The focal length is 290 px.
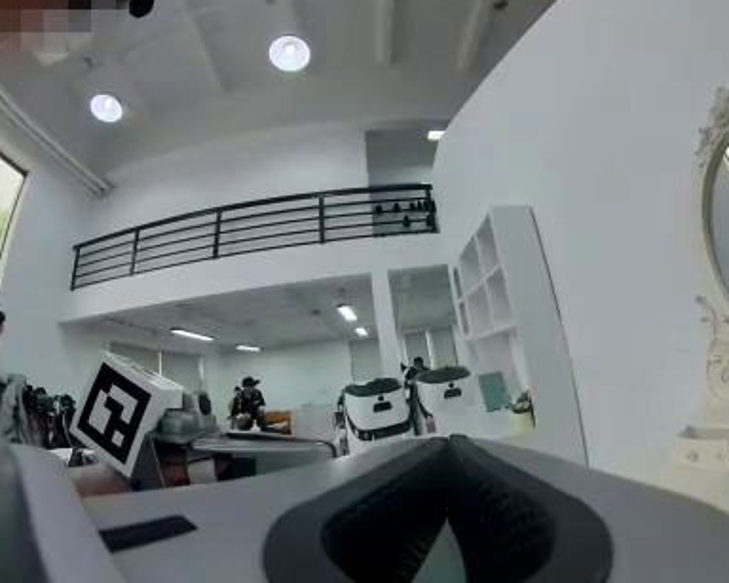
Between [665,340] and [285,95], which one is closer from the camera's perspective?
[665,340]

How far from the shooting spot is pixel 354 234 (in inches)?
144.10

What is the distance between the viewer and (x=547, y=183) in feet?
3.738

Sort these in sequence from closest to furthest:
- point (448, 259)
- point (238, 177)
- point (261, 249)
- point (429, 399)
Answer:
1. point (429, 399)
2. point (448, 259)
3. point (261, 249)
4. point (238, 177)

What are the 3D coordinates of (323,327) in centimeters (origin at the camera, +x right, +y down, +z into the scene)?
(-76.8, 66.5, 547.6)

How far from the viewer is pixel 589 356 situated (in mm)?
950

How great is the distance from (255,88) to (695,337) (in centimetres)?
584.4

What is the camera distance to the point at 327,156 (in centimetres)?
419.5

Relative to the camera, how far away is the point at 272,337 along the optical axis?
5.986 m

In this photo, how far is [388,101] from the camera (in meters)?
4.221

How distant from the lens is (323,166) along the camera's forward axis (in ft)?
13.581

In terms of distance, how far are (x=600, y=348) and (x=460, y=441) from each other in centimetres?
119.7

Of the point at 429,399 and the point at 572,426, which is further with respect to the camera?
the point at 429,399

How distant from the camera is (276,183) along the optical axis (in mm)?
4056

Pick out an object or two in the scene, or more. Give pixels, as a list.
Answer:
- small drawer (707, 451)

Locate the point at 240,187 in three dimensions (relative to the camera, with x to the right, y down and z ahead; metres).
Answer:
(-1.813, -1.455, 4.055)

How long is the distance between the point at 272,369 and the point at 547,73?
21.995 ft

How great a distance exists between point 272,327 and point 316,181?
2767 mm
